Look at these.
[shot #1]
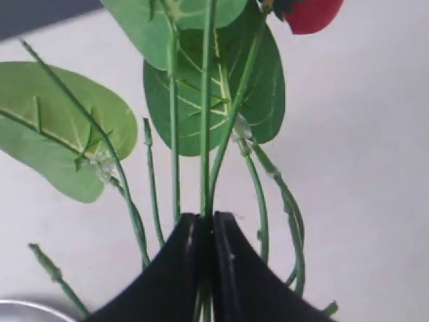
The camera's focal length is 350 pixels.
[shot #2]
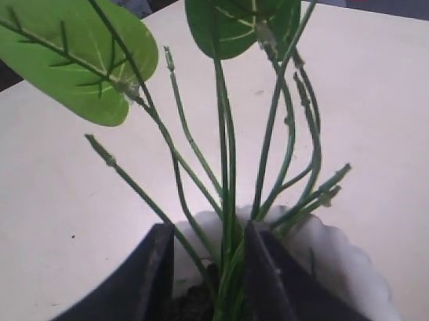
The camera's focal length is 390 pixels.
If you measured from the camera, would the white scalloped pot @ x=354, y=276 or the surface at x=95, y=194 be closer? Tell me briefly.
It's the white scalloped pot @ x=354, y=276.
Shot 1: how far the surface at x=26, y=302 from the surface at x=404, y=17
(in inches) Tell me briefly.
Best guess: 18.2 inches.
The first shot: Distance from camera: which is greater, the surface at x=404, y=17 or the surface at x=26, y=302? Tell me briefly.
My answer is the surface at x=404, y=17.
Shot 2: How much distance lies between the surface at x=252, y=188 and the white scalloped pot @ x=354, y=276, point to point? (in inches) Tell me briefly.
They're about 6.8 inches apart.
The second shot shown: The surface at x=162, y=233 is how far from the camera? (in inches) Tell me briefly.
I'd estimate 4.2 inches.
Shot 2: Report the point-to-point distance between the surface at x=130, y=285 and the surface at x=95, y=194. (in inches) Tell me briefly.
About 12.2 inches apart.
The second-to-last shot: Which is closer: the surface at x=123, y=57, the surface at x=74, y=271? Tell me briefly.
The surface at x=74, y=271, I think.
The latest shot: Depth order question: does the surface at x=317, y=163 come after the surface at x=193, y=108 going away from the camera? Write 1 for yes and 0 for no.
0
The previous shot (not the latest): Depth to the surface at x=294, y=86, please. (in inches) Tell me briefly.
14.4 inches.
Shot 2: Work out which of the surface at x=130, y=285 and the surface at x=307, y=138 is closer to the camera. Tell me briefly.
Looks like the surface at x=130, y=285.
